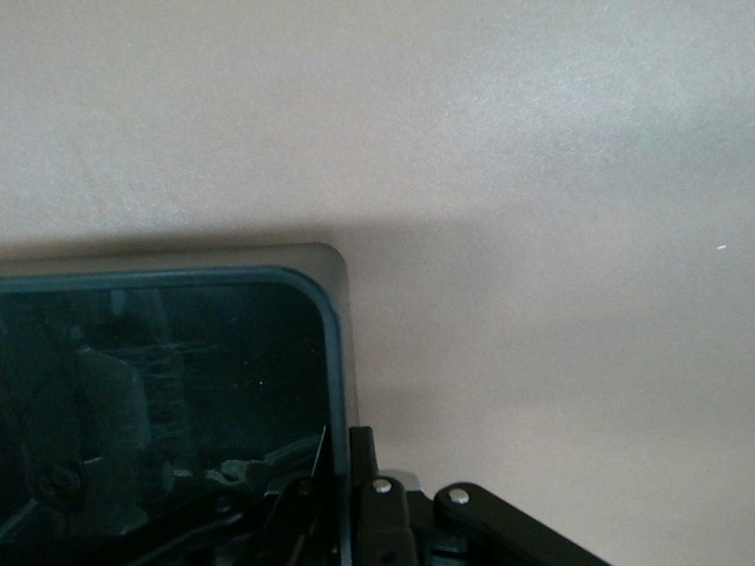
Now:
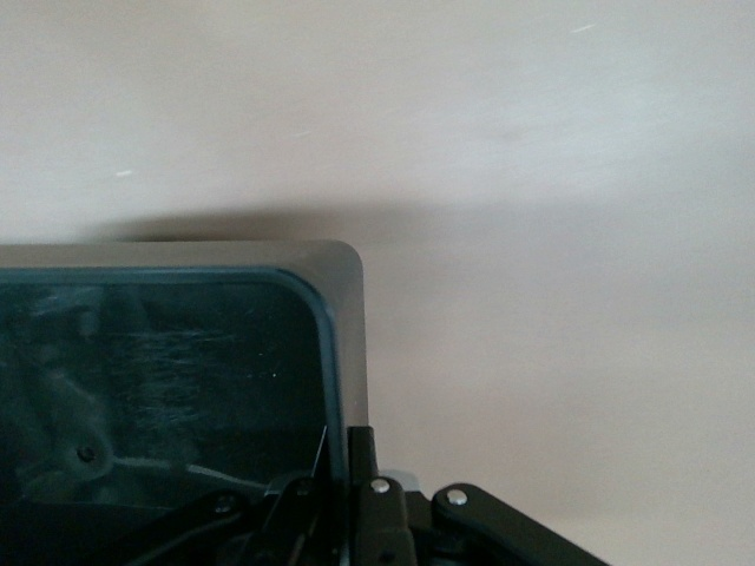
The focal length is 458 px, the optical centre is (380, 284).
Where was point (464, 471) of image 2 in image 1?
out of view
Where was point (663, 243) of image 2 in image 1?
out of view
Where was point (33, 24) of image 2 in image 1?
out of view
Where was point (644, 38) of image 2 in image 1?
out of view
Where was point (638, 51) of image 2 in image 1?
out of view
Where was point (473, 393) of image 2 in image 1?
out of view
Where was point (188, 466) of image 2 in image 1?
moved
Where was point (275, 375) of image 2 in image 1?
moved
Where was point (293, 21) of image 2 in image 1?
out of view
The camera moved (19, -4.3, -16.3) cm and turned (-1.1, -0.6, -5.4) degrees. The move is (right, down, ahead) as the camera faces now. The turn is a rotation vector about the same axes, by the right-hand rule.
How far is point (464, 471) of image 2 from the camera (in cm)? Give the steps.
Same point in image 1: out of view, so can't triangulate
Depth by eye: about 37.9 cm
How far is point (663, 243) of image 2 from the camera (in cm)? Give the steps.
Same point in image 1: out of view, so can't triangulate
Depth by eye: about 32.8 cm
